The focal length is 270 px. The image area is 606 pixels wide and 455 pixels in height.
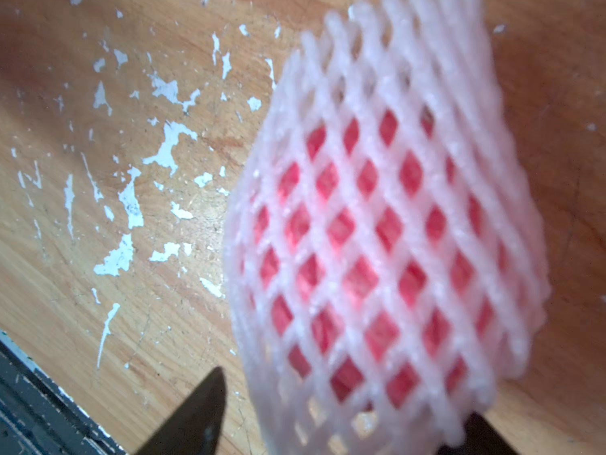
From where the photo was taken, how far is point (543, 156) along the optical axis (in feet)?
0.297

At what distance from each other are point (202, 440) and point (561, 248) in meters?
0.130

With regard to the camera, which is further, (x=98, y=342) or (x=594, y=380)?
(x=98, y=342)

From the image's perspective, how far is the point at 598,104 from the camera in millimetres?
83

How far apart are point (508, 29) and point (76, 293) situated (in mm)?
261

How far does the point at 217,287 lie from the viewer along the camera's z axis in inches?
5.88

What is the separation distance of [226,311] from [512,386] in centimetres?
13.5

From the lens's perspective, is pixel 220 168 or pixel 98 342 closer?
pixel 220 168

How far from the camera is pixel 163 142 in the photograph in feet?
0.487

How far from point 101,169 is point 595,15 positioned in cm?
23.0

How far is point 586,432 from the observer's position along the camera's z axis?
0.319 ft

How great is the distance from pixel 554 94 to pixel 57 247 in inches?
10.68

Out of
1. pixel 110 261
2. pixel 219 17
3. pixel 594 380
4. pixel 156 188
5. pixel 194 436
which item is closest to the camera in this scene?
pixel 194 436

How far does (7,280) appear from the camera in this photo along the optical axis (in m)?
0.214

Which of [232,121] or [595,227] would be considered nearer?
[595,227]

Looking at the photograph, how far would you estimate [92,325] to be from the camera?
0.188 metres

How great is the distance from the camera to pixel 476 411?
6.2 cm

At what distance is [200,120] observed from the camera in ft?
0.456

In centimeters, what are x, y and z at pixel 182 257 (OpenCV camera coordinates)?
(-6.5, 1.5, 15.5)

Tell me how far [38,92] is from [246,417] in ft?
0.707

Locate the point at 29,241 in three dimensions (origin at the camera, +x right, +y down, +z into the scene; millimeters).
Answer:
(-182, 9, 198)

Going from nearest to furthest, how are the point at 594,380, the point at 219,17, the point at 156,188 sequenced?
the point at 594,380 → the point at 219,17 → the point at 156,188

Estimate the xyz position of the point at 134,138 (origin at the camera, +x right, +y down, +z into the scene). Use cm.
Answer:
(-9.0, -4.5, 15.5)
